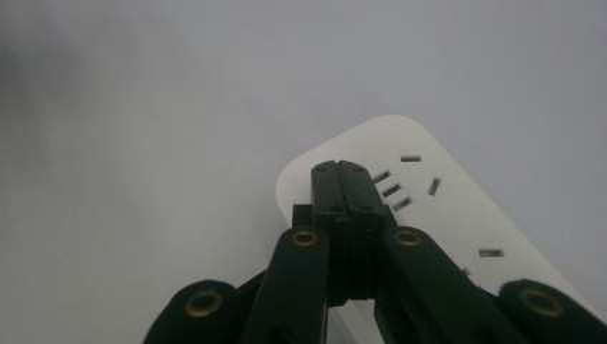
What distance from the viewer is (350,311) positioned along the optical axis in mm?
82

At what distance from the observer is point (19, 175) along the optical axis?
162 millimetres

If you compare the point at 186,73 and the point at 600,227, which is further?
the point at 186,73

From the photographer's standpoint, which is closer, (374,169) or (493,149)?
(374,169)

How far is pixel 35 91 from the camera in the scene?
19.1 cm

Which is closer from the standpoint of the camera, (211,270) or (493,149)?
(211,270)

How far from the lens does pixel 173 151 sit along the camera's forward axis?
16.6cm

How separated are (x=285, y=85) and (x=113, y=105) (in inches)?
4.03

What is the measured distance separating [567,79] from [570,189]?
7.3 cm

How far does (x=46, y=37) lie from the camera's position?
21.4cm

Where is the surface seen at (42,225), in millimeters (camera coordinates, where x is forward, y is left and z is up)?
(149, 126, -26)

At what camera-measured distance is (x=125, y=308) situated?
5.09 inches

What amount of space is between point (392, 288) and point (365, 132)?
7.5cm

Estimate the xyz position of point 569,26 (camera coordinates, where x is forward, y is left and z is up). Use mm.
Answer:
(197, -170, 93)

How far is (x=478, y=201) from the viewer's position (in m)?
0.11

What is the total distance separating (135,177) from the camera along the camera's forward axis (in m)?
0.16

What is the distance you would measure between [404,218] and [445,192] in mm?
19
